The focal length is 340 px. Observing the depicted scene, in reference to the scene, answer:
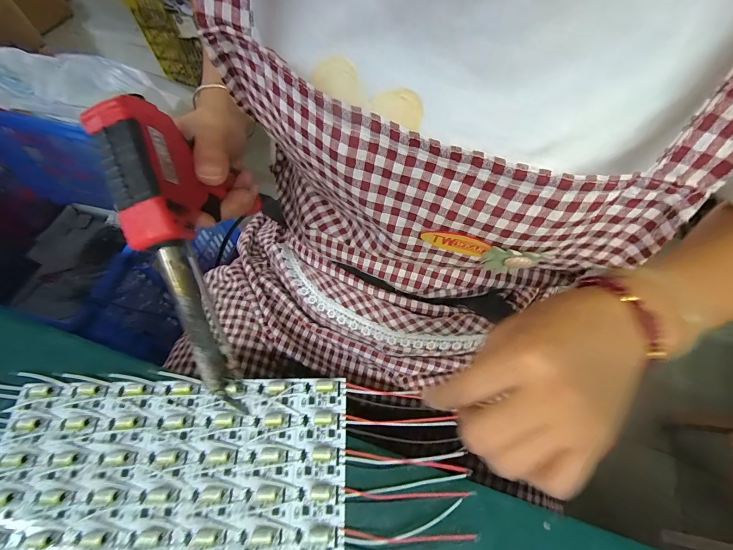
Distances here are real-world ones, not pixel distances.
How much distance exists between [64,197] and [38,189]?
0.254 feet

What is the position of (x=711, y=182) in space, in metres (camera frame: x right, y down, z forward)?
(0.150, -0.040, 0.149)

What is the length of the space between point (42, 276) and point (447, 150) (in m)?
1.40

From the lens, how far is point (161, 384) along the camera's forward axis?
0.846 feet

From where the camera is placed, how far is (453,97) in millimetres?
163

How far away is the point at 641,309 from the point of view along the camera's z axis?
19.1cm

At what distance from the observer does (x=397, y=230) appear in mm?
212

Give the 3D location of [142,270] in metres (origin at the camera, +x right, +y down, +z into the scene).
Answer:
(-0.466, -0.009, 0.710)

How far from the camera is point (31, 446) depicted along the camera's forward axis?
24.0cm

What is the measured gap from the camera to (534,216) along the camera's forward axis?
0.565ft

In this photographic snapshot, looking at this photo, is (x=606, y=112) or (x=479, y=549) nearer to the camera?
(x=606, y=112)

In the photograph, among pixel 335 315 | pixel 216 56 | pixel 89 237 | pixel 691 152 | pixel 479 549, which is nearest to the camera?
pixel 691 152

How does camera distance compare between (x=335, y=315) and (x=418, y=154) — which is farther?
(x=335, y=315)

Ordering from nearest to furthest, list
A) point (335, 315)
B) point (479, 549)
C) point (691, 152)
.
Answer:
1. point (691, 152)
2. point (479, 549)
3. point (335, 315)

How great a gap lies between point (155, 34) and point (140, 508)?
1.69m

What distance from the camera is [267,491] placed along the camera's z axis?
220 mm

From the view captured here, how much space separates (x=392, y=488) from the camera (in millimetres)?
227

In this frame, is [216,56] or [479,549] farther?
[479,549]

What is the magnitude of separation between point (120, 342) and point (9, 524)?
546mm

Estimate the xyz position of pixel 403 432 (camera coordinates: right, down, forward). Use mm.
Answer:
(26, 110, 236)

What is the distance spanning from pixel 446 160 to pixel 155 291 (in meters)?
0.81

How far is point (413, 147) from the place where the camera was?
6.46 inches

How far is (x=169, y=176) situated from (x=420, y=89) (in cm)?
14.5
